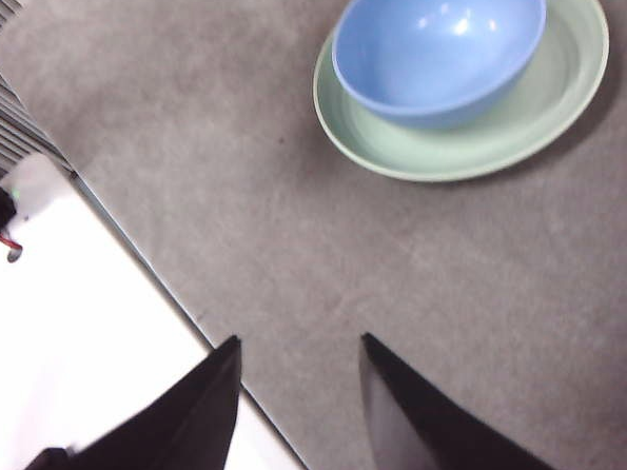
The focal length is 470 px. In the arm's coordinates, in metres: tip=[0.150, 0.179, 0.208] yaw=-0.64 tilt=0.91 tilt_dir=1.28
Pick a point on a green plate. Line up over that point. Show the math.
Green plate: at (557, 85)
Spot straight below the gripper: (425, 422)
Offset right in the picture ~ 0.112 m
Offset up in the picture ~ 0.205 m
Picture right, in the arm's axes = (cos(yaw), sin(yaw)) = (cos(-0.64), sin(-0.64)) = (0.802, -0.597)
Picture up, in the arm's axes = (-sin(yaw), cos(yaw)) = (0.597, 0.802)
Move = offset right * picture right + offset up * picture up = 0.112 * (0.802, -0.597) + 0.205 * (0.597, 0.802) = (0.212, 0.098) m
New position = tip + move = (0.150, 0.179) + (0.212, 0.098) = (0.362, 0.277) m
Distance to move = sqrt(0.212**2 + 0.098**2) = 0.234 m
Lined up before the move (within 0.02 m)? 0.234 >= 0.02, so no
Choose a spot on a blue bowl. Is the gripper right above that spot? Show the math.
Blue bowl: at (429, 56)
Spot straight below the gripper: (425, 422)
Offset right in the picture ~ 0.035 m
Offset up in the picture ~ 0.261 m
Picture right, in the arm's axes = (cos(yaw), sin(yaw)) = (cos(-0.64), sin(-0.64)) = (0.802, -0.597)
Picture up, in the arm's axes = (-sin(yaw), cos(yaw)) = (0.597, 0.802)
Move = offset right * picture right + offset up * picture up = 0.035 * (0.802, -0.597) + 0.261 * (0.597, 0.802) = (0.184, 0.188) m
New position = tip + move = (0.150, 0.179) + (0.184, 0.188) = (0.334, 0.367) m
Distance to move = sqrt(0.184**2 + 0.188**2) = 0.263 m
Lined up (within 0.02 m)? 0.263 >= 0.02, so no
